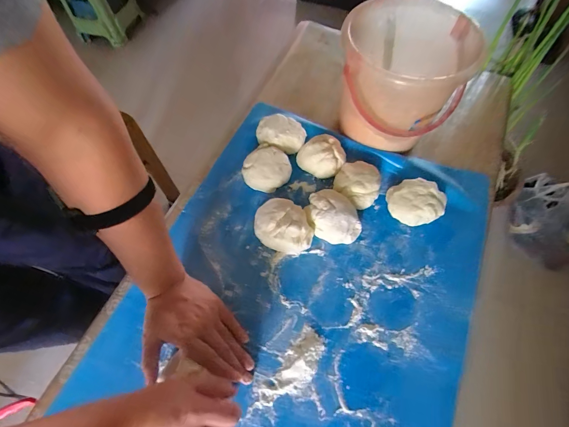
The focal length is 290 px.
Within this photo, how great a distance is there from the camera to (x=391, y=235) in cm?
50.0

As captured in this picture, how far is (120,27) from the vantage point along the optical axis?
4.945 feet

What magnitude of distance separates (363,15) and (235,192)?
0.37m

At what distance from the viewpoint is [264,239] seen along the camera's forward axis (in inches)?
18.82

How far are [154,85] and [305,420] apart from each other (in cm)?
194.5

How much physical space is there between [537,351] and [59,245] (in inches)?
50.17

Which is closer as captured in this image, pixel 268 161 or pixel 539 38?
pixel 268 161

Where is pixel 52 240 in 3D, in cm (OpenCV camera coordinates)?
(-39.3, 4.6, 49.9)

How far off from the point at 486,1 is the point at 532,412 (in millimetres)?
2058

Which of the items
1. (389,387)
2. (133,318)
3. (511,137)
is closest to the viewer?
(389,387)

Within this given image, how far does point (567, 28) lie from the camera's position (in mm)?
590

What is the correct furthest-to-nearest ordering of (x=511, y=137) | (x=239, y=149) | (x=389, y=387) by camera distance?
(x=511, y=137), (x=239, y=149), (x=389, y=387)

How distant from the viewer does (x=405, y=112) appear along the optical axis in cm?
46.6

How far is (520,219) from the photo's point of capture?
0.92m

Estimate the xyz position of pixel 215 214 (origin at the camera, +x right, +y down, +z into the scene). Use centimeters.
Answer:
(-12.4, 0.1, 52.4)

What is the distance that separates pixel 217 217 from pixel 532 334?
1026 mm

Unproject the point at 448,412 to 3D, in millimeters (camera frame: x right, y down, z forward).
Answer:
(214, 261, 385)

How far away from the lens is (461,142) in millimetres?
628

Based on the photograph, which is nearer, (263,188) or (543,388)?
(263,188)

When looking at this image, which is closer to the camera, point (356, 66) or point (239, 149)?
point (356, 66)

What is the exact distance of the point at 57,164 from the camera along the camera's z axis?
26.8cm

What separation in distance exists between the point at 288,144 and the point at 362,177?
0.15 metres

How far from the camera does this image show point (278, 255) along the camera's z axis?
1.609ft
